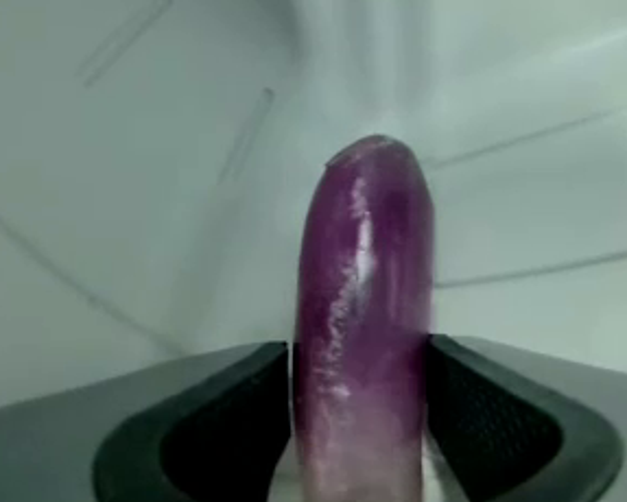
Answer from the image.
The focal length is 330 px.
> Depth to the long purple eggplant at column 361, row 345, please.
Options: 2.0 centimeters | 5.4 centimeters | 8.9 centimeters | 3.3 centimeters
8.9 centimeters
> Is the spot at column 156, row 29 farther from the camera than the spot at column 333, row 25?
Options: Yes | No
No
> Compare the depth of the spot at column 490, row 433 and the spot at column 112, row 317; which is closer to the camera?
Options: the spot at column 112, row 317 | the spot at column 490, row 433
the spot at column 490, row 433
